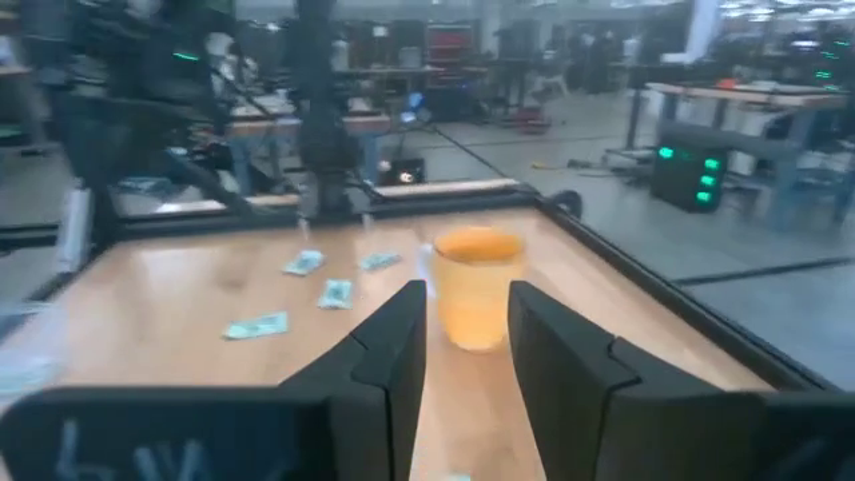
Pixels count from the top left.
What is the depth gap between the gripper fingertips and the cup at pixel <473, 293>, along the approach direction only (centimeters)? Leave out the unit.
24.7
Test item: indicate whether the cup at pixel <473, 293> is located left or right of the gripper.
right
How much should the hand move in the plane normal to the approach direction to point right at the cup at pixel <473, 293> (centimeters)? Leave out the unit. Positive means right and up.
[2.9, -12.3]
